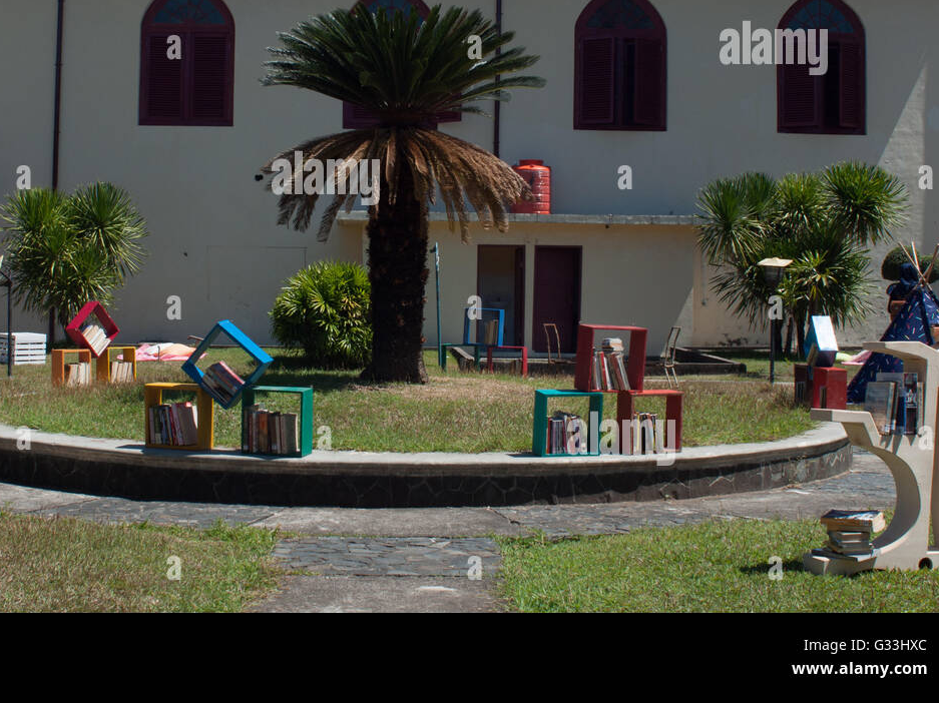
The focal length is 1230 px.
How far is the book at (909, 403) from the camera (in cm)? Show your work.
Endpoints: (912, 372), (904, 434)
Real span ≈ 37.8 cm
Apparent span = sqrt((912 - 904)^2 + (434 - 372)^2) = 63 px
Distance from the camera = focal length * real span / apparent span = 1230 * 37.8 / 63 = 738.0 cm
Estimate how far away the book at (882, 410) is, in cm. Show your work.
Endpoints: (885, 380), (881, 433)
Real span ≈ 32.5 cm
Apparent span = sqrt((885 - 881)^2 + (433 - 380)^2) = 53 px
Distance from the camera = focal length * real span / apparent span = 1230 * 32.5 / 53 = 754.2 cm
